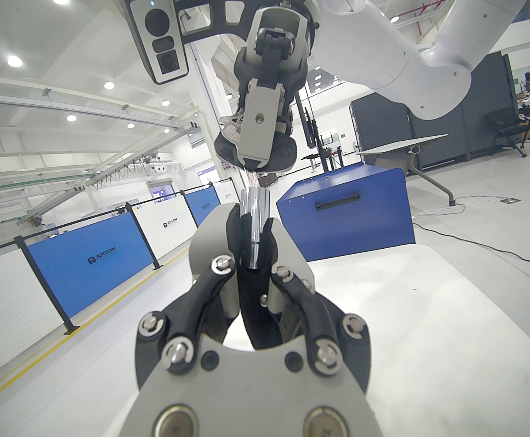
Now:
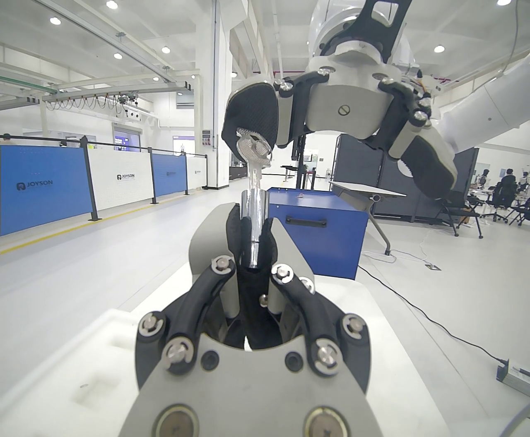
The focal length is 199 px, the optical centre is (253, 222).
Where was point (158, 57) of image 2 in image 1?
[162, 112]
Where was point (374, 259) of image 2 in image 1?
[440, 215]
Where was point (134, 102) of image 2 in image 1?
[156, 157]
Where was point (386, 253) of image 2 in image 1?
[452, 204]
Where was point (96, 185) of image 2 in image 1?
[149, 238]
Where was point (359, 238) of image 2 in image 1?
[403, 198]
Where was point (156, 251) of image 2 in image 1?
hidden
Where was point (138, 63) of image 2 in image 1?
[148, 125]
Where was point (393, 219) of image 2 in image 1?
[447, 165]
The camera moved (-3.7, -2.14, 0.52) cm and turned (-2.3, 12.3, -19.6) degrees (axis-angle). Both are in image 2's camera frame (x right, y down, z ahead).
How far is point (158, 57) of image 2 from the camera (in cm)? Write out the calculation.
Same point in image 1: (162, 112)
Lens distortion: too large to triangulate
Depth: about 489.6 cm
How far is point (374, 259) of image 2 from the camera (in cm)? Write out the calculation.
Same point in image 1: (440, 215)
Lens distortion: too large to triangulate
Depth: about 226.7 cm
